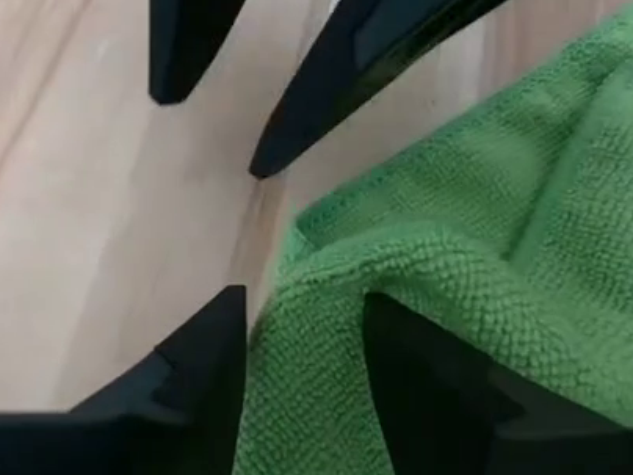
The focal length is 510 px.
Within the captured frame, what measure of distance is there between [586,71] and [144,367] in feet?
0.504

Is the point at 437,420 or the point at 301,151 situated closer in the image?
the point at 437,420

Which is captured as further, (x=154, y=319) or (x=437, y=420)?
(x=154, y=319)

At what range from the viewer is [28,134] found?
140 millimetres

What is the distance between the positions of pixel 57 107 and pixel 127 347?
0.076 metres

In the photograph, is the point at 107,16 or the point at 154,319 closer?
the point at 154,319

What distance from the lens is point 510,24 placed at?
165mm

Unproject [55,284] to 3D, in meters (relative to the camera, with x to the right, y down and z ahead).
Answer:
(-0.070, 0.013, 0.129)

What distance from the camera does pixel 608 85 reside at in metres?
0.154

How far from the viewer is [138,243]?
0.134 metres

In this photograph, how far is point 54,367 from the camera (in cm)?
12.3

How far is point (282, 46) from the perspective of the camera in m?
0.156

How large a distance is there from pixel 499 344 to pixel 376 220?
45mm

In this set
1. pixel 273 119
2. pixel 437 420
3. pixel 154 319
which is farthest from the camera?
pixel 154 319

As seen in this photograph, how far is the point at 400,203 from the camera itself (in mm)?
144

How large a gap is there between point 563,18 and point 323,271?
4.81 inches

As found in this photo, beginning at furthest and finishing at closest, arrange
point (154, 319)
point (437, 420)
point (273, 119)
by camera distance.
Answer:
point (154, 319)
point (273, 119)
point (437, 420)

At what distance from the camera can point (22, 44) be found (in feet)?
0.486

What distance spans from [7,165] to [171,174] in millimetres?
49

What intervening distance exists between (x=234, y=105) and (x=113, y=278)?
0.061 m

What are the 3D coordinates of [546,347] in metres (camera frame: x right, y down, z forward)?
(0.049, 0.024, 0.116)

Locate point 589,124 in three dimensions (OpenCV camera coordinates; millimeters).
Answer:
(76, -32, 150)

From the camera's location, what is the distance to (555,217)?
0.464ft
